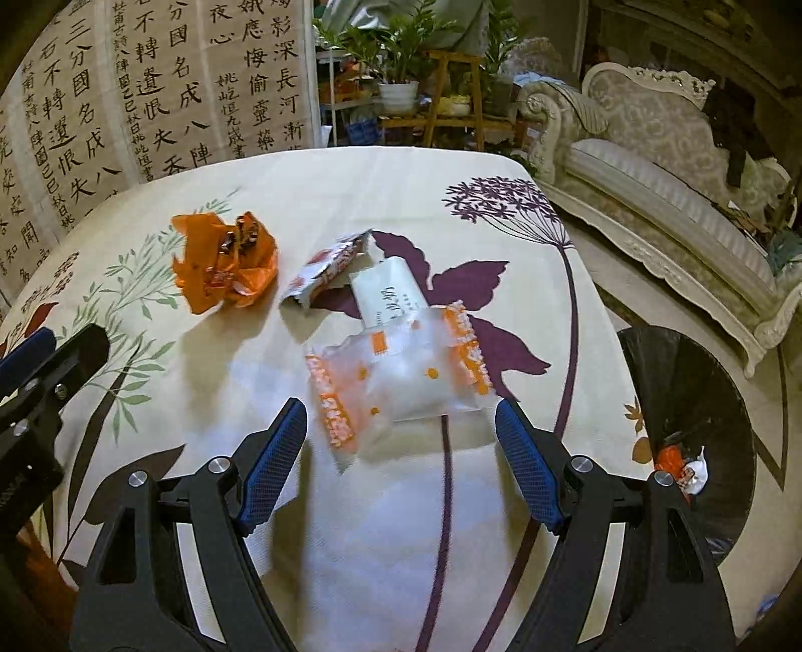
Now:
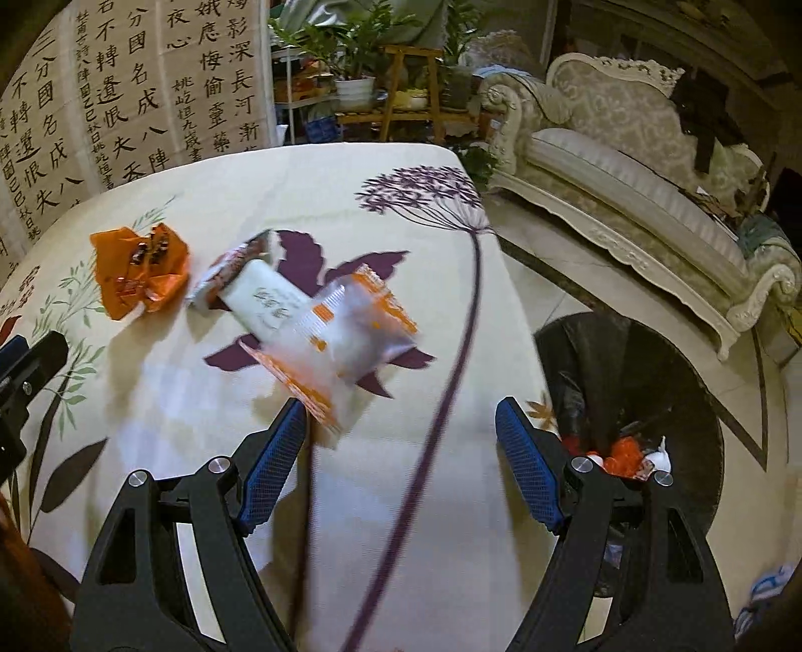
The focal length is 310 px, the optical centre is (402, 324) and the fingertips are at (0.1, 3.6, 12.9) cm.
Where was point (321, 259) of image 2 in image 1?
[426, 264]
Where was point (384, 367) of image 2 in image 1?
[507, 373]
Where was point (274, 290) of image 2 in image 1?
[402, 291]
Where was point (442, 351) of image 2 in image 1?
[555, 359]
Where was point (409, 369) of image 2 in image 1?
[529, 375]
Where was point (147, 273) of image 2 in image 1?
[237, 264]
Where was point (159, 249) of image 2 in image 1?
[248, 239]
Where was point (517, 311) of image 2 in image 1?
[608, 324]
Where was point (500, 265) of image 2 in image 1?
[588, 280]
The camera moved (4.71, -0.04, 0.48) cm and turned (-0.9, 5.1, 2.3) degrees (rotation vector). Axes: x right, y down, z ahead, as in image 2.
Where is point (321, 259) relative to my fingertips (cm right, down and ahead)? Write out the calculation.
Same point in image 1: (426, 264)
Lens distortion: small
With the camera's turn undone = (426, 264) rotated by (0.9, -5.1, -2.3) degrees = (396, 259)
Shift in x = 396 - 321 = 75 px
Pixels from centre = 396 - 402 = -6 px
Depth = (focal length * move right - pixels from centre * move ahead) / shift = (310 * 4.71 - (-6) * 0.48) / 75 = (1460.1 - (-2.88)) / 75 = 1462.98 / 75 = 19.5 cm
Right of the camera ≈ -5.3 cm
Down from the camera ≈ -4.2 cm
Offset = (right, down, depth) - fingertips = (-5.3, -4.2, 19.5) - (0.1, 3.6, 12.9) = (-5.4, -7.8, 6.6) cm
Between the fingers? no
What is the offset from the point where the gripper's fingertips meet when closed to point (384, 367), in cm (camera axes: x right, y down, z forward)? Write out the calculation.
Same point in image 1: (507, 373)
Lens distortion: small
With the camera's turn undone = (507, 373) rotated by (0.9, -5.1, -2.3) degrees = (479, 363)
Shift in x = 479 - 384 = 95 px
Pixels from centre = 479 - 402 = 77 px
Depth = (focal length * move right - pixels from centre * move ahead) / shift = (310 * 4.71 - 77 * 0.48) / 95 = (1460.1 - 36.96) / 95 = 1423.14 / 95 = 15.0 cm
Right of the camera = (x - centre x) * depth / focal length = (384 - 402) * 15.0 / 310 = -0.9 cm
Down from the camera = (y - centre y) * depth / focal length = (367 - 324) * 15.0 / 310 = 2.1 cm
Offset = (right, down, depth) - fingertips = (-0.9, 2.1, 15.0) - (0.1, 3.6, 12.9) = (-1.0, -1.5, 2.1) cm
Between the fingers? no
